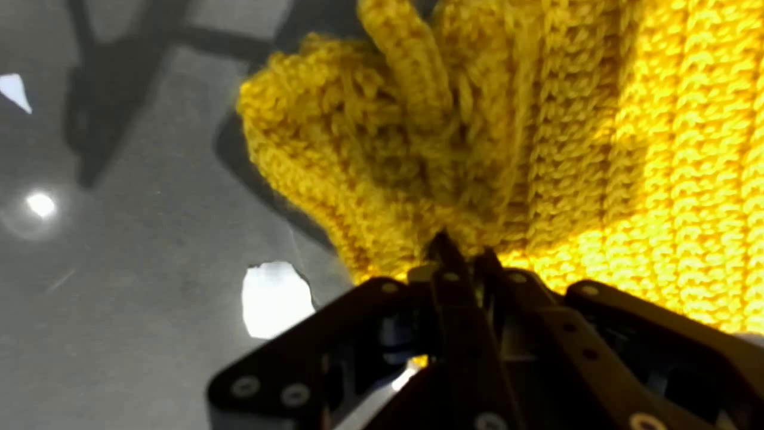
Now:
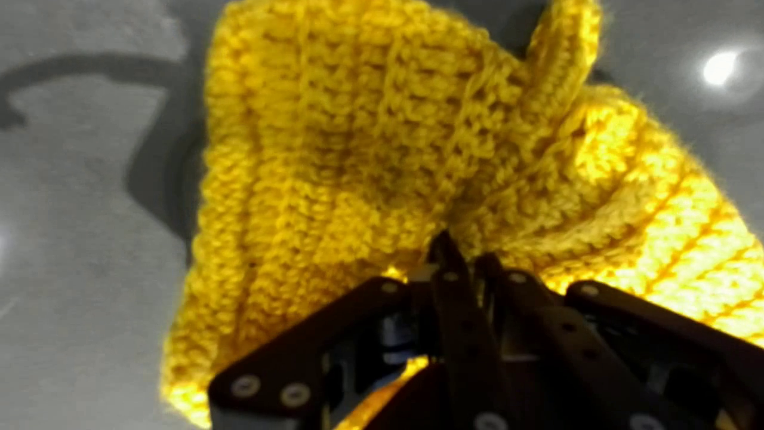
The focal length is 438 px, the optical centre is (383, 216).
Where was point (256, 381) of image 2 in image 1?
on the gripper
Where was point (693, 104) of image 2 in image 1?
out of view
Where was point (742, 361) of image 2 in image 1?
on the gripper
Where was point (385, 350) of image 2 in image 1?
on the gripper
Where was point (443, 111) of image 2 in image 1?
out of view
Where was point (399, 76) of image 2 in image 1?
out of view
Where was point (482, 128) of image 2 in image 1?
out of view
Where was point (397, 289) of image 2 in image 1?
on the gripper
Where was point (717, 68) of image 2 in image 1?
out of view
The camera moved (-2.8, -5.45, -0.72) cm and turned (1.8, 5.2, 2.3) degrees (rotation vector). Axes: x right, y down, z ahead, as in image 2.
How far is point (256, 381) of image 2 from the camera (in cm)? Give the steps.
Same point in image 1: it moves with the camera, so can't triangulate
Depth ≈ 8.5 cm
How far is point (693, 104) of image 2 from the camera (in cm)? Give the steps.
Same point in image 1: out of view, so can't triangulate
Depth ≈ 16.3 cm
